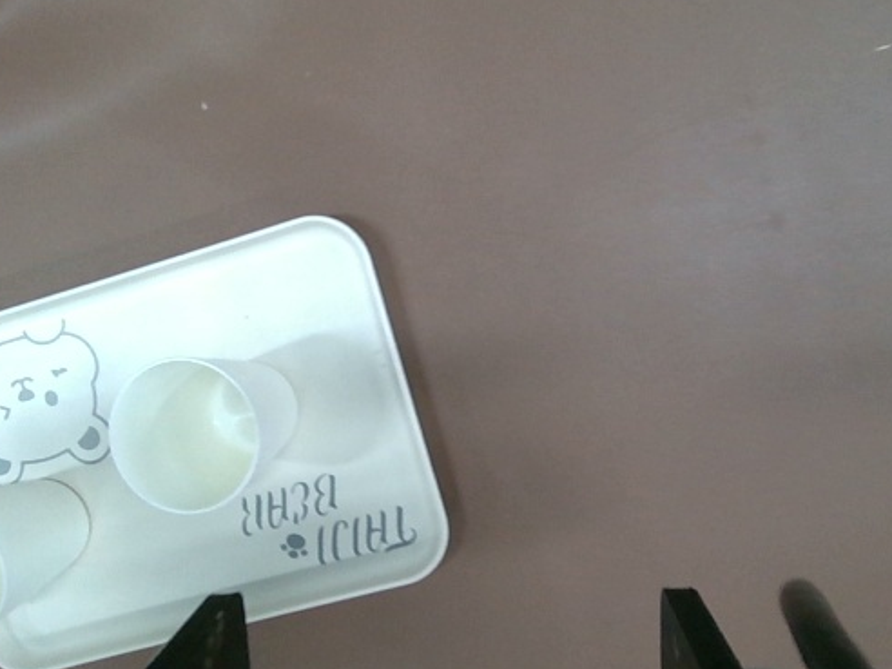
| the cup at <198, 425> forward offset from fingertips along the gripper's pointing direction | 24.3 cm |
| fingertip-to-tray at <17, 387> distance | 39.8 cm |
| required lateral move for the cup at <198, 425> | left |
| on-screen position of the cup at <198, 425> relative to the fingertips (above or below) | above |
